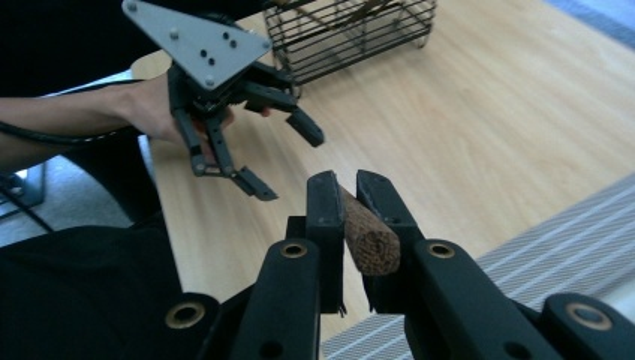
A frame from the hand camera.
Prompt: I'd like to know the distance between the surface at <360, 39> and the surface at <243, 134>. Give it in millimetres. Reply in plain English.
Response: The distance separating the surface at <360, 39> and the surface at <243, 134> is roughly 224 millimetres.

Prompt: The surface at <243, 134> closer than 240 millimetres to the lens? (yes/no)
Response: no

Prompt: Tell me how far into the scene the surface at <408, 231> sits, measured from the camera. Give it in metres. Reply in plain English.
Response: The camera sees the surface at <408, 231> at a depth of 0.078 metres.

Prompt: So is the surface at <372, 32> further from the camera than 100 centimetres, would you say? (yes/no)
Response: no

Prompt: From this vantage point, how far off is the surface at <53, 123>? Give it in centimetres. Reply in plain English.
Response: From the lens, the surface at <53, 123> is about 33.1 centimetres away.

